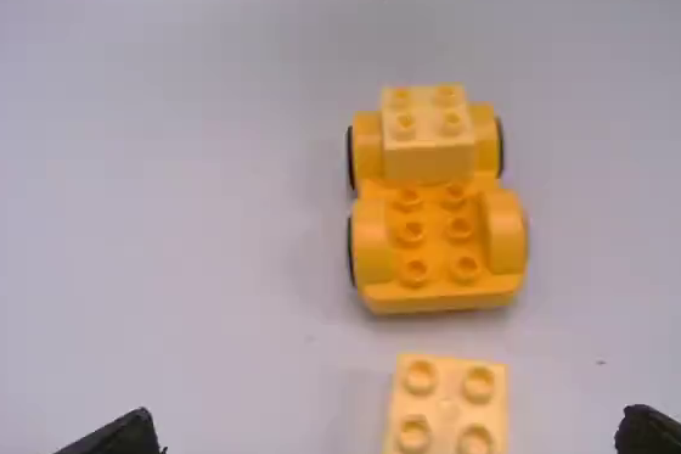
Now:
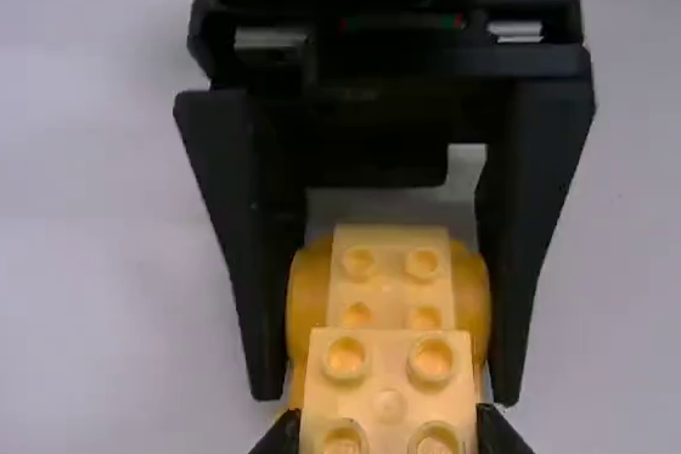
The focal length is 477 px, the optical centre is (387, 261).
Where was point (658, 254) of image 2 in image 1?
[656, 117]
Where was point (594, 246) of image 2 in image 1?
[602, 117]
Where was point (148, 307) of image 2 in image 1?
[263, 193]
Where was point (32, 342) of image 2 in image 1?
[182, 224]
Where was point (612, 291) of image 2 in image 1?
[621, 144]
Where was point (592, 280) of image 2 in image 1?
[605, 139]
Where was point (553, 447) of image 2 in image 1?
[590, 246]
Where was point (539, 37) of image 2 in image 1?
out of view
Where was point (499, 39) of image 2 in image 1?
out of view
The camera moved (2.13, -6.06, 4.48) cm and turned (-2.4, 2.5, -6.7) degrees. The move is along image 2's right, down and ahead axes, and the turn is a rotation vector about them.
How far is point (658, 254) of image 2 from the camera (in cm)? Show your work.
Match in image 1: (656, 117)
Lens distortion: small
Corrected for the turn = (656, 117) rotated by (2.4, -2.5, 6.7) degrees = (648, 130)
Shift in y = 130 - 254 = -124 px
Pixels from centre = 130 - 261 = -131 px
Depth = (focal length · move down - pixels from centre · move ahead) / shift = (477 · (-6.06) - (-131) · 4.48) / (-124) = (-2890.62 - (-586.88)) / (-124) = -2303.74 / (-124) = 18.6 cm
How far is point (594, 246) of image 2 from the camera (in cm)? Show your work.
Match in image 1: (602, 117)
Lens distortion: small
Corrected for the turn = (602, 117) rotated by (2.4, -2.5, 6.7) degrees = (596, 123)
Shift in y = 123 - 246 = -123 px
Pixels from centre = 123 - 261 = -138 px
Depth = (focal length · move down - pixels from centre · move ahead) / shift = (477 · (-6.06) - (-138) · 4.48) / (-123) = (-2890.62 - (-618.24)) / (-123) = -2272.38 / (-123) = 18.5 cm
